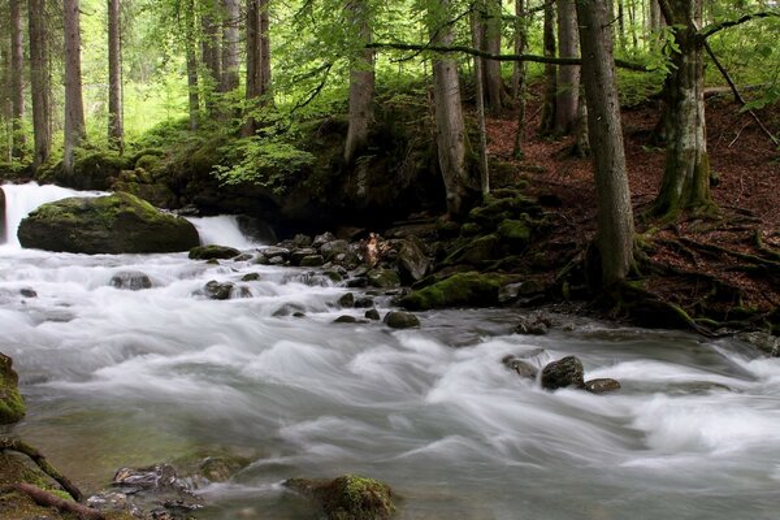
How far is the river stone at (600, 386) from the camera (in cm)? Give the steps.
Edge pixels: (584, 386), (621, 385)
Physical span ≈ 39.7 cm
Span in the image = √((621 − 584)² + (386 − 385)²) = 37 px
Focal length ≈ 620 px
Depth = focal length × physical span ÷ span in the image = 620 × 39.7 ÷ 37 = 665.2 cm
